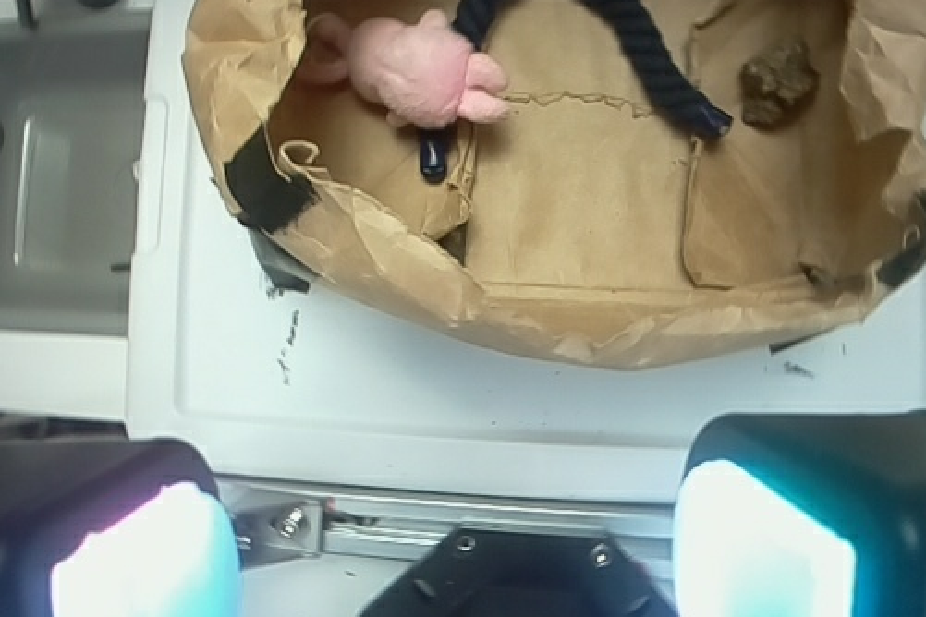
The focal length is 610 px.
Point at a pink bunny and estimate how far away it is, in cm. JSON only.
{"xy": [418, 69], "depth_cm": 25.1}
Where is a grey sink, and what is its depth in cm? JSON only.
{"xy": [24, 218], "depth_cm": 40.3}
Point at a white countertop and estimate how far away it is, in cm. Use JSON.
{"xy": [424, 401], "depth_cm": 29.0}
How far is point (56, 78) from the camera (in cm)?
38.7
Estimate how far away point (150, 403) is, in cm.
30.6
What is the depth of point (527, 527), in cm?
27.9
